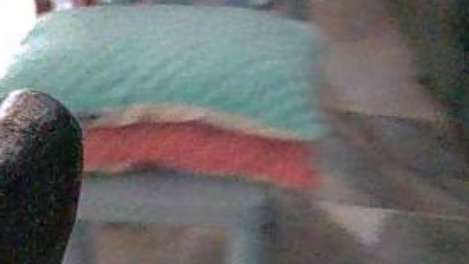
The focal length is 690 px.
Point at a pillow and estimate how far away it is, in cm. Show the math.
Position in the image: (231, 69)
Edge pixels: (17, 55), (314, 77)
Size in pixels = sqrt((314 - 17)^2 + (77 - 55)^2) = 298 px
True size: about 38.3 cm
Depth = focal length * true size / size in pixels = 690 * 38.3 / 298 = 88.7 cm
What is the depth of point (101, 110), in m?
0.854
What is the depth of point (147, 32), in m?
0.903
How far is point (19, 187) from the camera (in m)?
0.079
